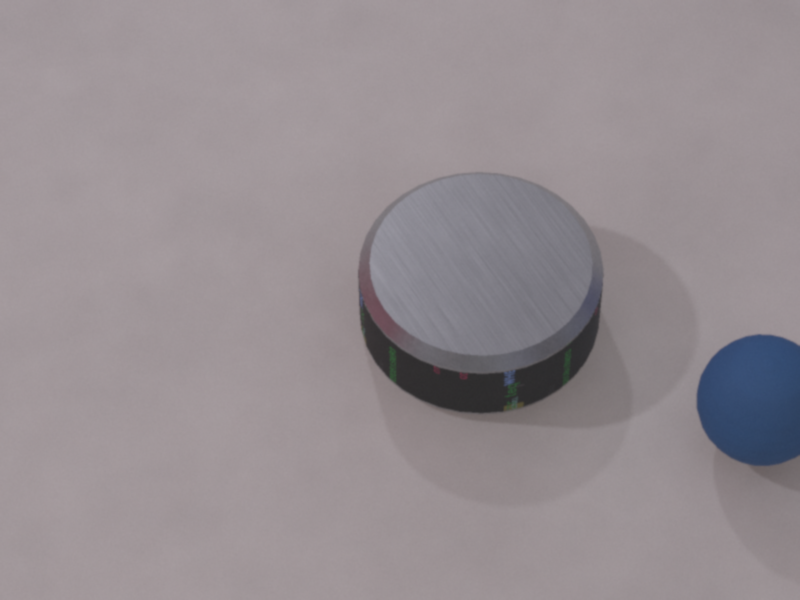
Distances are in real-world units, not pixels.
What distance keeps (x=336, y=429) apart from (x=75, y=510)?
9.4 cm

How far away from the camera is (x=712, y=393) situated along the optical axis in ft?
2.885

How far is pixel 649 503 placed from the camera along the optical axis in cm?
89.5

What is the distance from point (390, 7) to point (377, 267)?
6.02 inches

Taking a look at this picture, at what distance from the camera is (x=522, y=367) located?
2.922 ft

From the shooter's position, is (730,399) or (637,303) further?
(637,303)

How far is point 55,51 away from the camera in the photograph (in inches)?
39.80

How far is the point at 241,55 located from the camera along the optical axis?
39.73 inches

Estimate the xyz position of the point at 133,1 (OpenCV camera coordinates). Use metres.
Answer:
(-0.104, -0.116, 1.025)

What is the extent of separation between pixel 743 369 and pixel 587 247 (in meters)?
0.075

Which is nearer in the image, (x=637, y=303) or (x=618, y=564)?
(x=618, y=564)

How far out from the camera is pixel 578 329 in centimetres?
89.8

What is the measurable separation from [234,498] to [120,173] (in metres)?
0.147

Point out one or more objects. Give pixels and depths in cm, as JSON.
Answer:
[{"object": "ball", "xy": [753, 400], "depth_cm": 87.0}]

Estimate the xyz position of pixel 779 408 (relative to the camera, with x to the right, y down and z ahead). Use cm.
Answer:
(12.5, 3.6, 87.0)

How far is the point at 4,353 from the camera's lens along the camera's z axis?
0.932m

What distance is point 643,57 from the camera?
39.65 inches
